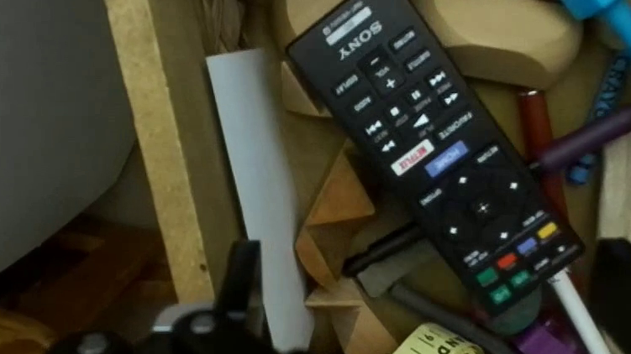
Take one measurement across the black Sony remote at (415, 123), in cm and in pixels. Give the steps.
Physical size ≈ 12.3 cm
Edge pixels: (331, 10), (538, 288)
Apparent size = √((538 - 331)² + (288 - 10)²) = 347 px
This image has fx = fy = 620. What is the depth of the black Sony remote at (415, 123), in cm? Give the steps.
Depth = focal length × physical size / apparent size = 620 × 12.3 / 347 = 22.0 cm
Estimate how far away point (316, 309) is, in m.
0.281
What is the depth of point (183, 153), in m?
0.163
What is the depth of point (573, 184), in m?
0.262
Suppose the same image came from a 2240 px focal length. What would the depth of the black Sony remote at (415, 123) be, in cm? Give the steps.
Depth = focal length × physical size / apparent size = 2240 × 12.3 / 347 = 79.4 cm
